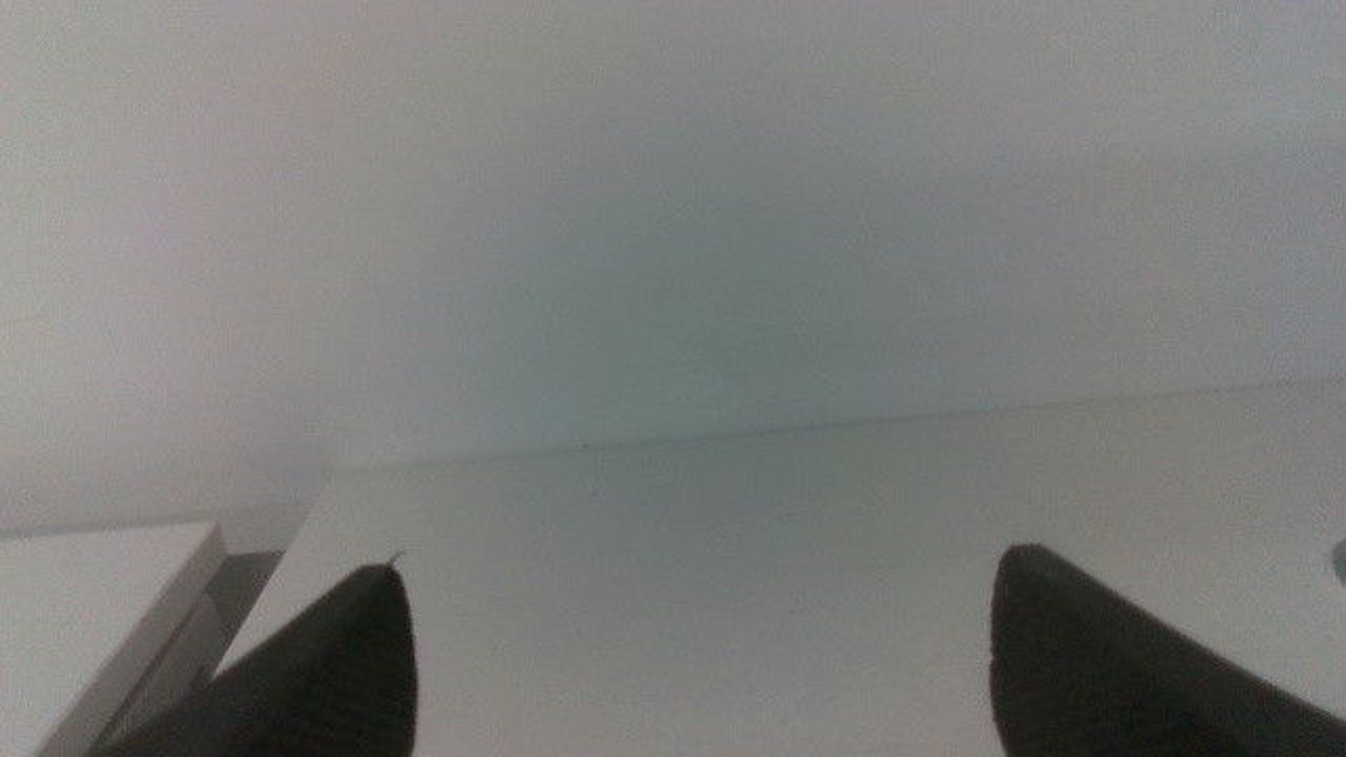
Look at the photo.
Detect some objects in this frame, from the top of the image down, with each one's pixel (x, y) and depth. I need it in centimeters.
1. white drawer cabinet: [802, 594]; 48.5 cm
2. white drawer cabinet: [83, 617]; 51.4 cm

